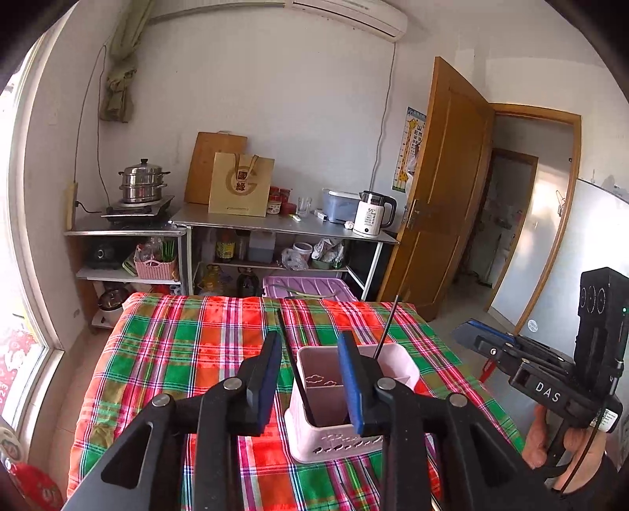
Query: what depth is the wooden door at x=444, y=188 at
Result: ~130 cm.
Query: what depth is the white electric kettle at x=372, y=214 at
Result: ~121 cm.
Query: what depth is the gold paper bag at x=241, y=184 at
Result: ~113 cm.
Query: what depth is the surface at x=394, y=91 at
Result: ~129 cm.
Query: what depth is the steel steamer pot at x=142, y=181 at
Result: ~91 cm.
